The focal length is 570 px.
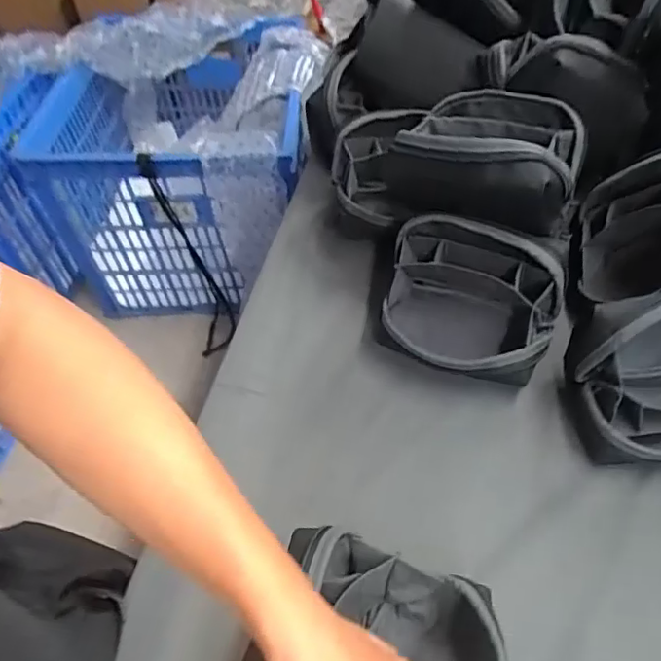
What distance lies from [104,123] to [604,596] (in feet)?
8.229

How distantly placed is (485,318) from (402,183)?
6.26 inches

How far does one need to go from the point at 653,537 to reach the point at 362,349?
33.5 cm

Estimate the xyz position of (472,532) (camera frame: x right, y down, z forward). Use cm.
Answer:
(12.2, 17.2, 45.2)

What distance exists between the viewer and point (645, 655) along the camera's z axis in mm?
386

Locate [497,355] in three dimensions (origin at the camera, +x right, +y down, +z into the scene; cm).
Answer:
(15.3, 2.3, 49.5)

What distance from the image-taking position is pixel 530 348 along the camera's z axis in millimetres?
498

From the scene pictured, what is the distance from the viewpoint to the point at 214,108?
274.4 centimetres

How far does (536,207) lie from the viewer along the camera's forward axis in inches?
19.92

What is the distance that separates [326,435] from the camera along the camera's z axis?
518mm

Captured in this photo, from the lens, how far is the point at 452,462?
1.567 feet

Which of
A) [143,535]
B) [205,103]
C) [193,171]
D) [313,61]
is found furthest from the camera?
[205,103]

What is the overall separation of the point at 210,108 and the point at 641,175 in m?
2.491

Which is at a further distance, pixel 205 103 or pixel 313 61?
pixel 205 103

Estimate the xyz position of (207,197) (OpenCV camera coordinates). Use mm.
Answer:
(-323, -360, 1761)

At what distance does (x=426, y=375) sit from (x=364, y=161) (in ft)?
0.933

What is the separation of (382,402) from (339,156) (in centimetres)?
33.2

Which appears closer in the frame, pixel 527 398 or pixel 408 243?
pixel 527 398

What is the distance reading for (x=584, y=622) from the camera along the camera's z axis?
1.348ft

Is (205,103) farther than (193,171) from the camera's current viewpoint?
Yes

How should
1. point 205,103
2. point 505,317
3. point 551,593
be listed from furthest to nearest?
point 205,103, point 505,317, point 551,593

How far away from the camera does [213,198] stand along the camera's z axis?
175.6 centimetres

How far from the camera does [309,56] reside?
6.994 ft
